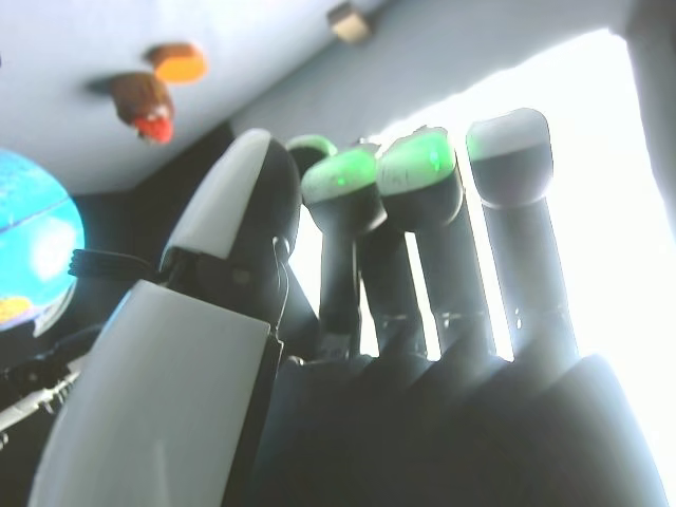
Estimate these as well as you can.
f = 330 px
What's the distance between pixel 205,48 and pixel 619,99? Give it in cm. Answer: 45.6 cm.
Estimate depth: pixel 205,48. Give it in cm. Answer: 36.9 cm.
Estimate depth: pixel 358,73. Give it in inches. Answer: 18.1 in.
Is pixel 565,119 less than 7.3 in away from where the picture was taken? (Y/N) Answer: N.
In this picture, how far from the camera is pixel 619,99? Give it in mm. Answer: 337 mm.
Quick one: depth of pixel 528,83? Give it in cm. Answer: 37.1 cm.
